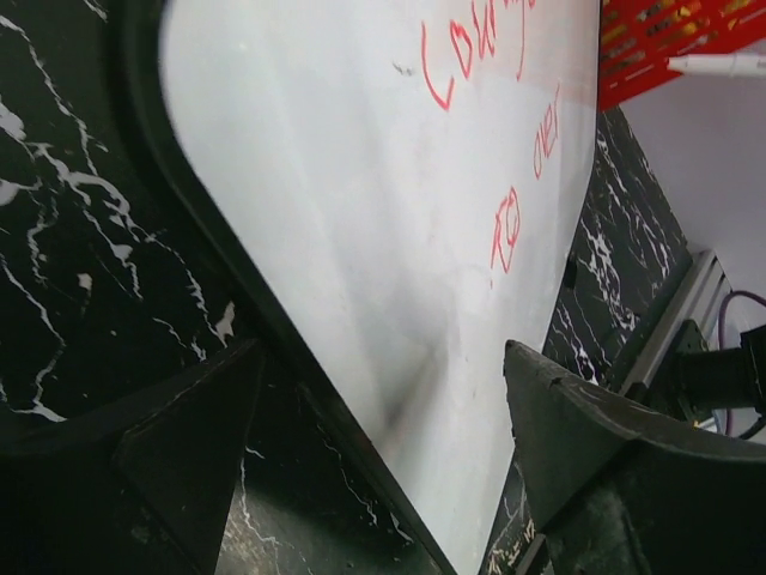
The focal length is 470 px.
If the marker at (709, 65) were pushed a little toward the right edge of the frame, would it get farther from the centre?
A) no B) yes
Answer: B)
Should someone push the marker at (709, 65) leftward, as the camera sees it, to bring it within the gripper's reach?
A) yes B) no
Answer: A)
